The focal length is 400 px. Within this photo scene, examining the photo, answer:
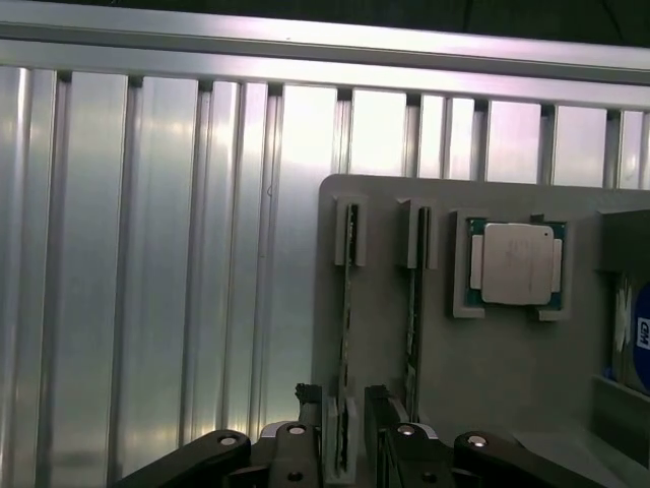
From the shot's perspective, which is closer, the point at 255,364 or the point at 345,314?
the point at 345,314

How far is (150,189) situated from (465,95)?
0.623 feet

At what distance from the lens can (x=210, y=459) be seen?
9.2 centimetres

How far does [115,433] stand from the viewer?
226mm

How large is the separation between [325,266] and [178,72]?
0.139 m

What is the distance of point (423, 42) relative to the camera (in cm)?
23.1

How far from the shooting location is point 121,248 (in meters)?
0.226

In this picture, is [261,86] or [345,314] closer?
[345,314]

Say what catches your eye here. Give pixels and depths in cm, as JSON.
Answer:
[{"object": "ram", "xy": [346, 306], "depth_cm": 20.1}]

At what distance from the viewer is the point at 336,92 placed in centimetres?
23.0

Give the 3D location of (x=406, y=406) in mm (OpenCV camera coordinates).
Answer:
(44, 84, 213)

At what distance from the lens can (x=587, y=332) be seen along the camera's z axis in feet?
0.741

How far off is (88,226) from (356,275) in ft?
0.505

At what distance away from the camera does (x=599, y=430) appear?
8.73 inches

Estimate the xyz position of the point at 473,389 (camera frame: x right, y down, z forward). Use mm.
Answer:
(84, 79, 224)

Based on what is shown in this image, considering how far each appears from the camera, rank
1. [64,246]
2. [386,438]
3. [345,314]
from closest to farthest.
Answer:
[386,438]
[345,314]
[64,246]

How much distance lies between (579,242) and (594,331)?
52 mm

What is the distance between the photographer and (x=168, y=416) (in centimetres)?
22.7
